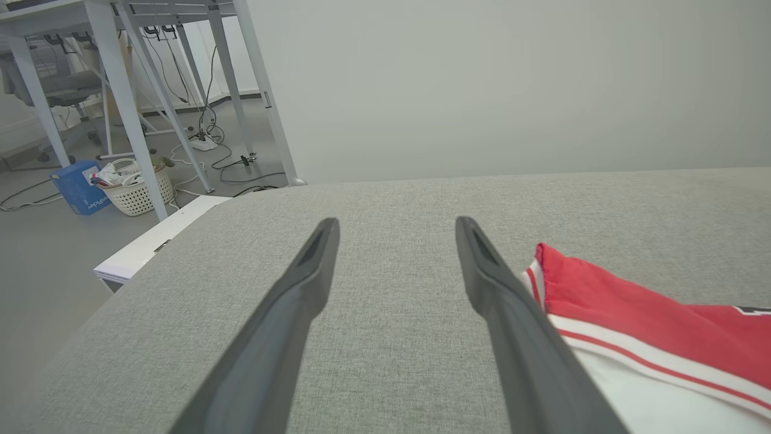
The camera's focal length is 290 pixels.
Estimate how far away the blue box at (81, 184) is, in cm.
120.8
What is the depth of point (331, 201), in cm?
39.5
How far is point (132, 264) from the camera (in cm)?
63.8
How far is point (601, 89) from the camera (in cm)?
51.7
